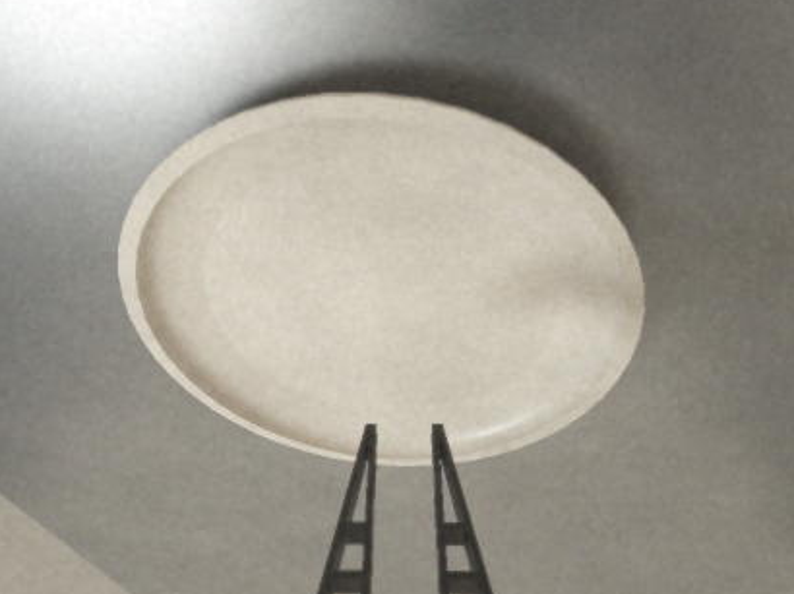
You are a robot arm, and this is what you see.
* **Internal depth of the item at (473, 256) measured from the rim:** 11 mm
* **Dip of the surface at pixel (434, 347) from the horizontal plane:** 0 deg
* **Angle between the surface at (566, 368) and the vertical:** 65 deg
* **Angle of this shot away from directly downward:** 45 deg
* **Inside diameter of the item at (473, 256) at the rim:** 140 mm
